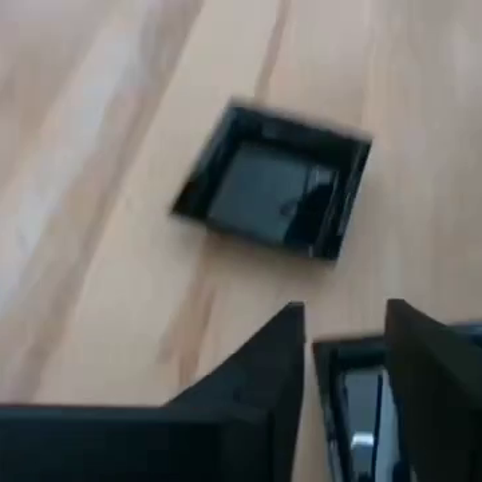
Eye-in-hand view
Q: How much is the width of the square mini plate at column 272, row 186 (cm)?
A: 6.3 centimetres
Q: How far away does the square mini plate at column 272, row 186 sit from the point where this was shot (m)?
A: 0.171 metres
